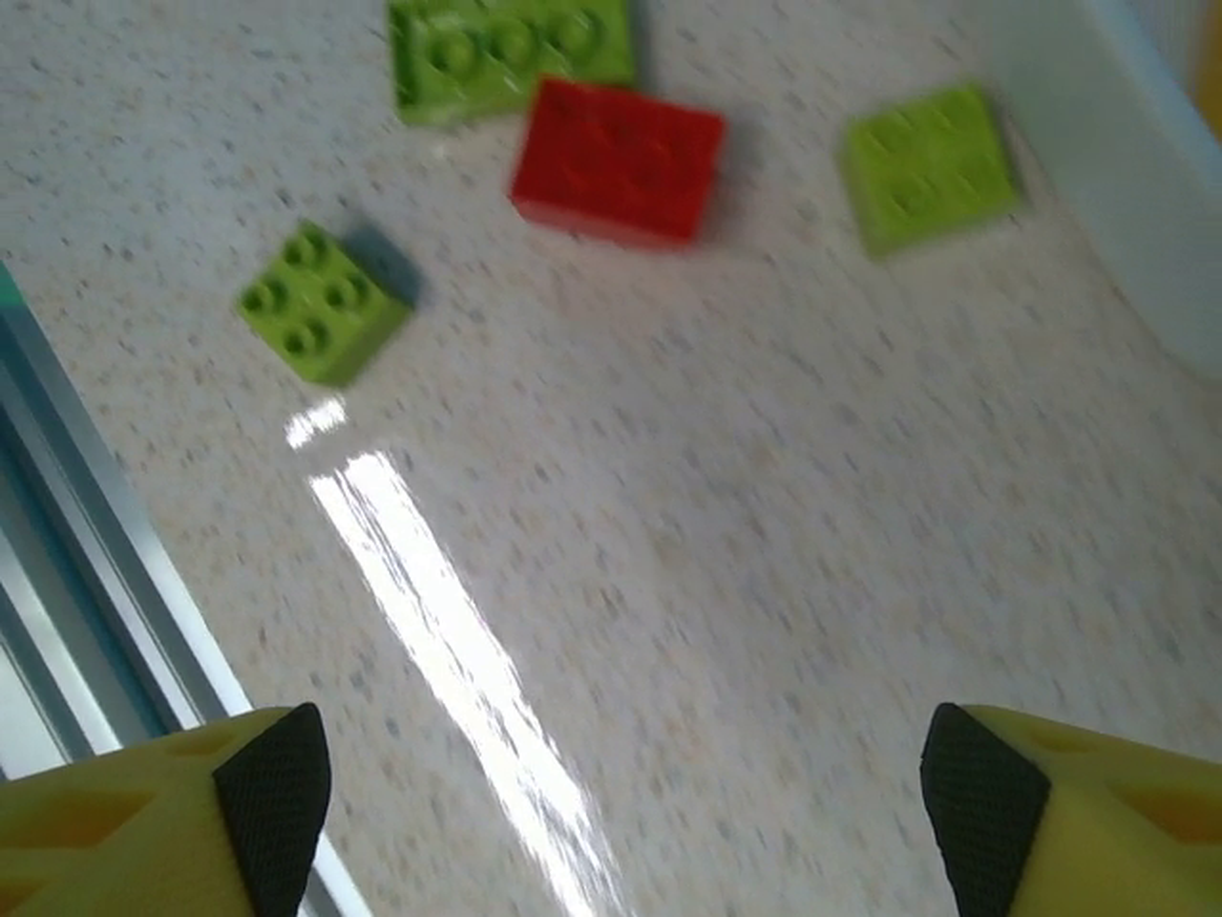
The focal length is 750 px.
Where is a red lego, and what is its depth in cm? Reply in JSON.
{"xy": [617, 163], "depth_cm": 18.0}
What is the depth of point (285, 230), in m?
0.215
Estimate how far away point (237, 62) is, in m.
0.217
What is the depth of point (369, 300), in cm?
19.2
